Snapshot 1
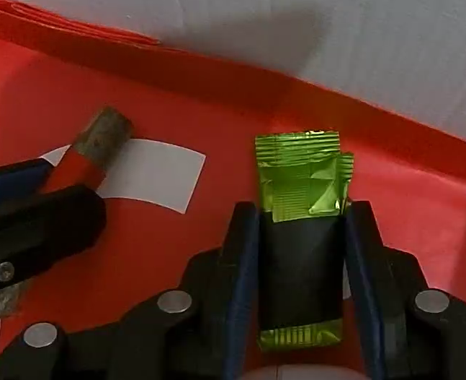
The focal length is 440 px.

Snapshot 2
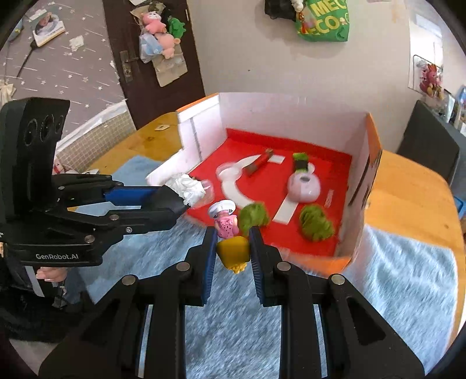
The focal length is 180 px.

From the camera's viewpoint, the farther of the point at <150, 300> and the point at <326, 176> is the point at <326, 176>.
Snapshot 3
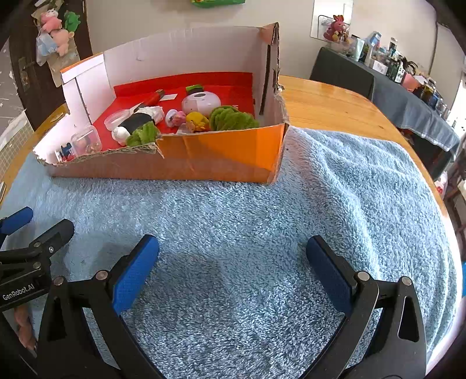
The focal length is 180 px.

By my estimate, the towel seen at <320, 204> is 10.6 centimetres from the camera.
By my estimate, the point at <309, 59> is 92.5 centimetres from the camera.
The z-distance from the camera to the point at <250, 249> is 9.2 centimetres.
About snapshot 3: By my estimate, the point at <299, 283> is 7.7 centimetres from the camera.
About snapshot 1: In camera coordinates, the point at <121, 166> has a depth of 15.4 centimetres.
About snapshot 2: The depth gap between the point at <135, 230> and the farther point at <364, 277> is 4.5 centimetres.
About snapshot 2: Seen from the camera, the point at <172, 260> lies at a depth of 19.4 centimetres.
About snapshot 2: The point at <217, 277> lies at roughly 17.0 centimetres from the camera.
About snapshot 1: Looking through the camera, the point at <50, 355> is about 7.3 centimetres away.
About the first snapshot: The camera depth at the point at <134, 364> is 7.1 centimetres.
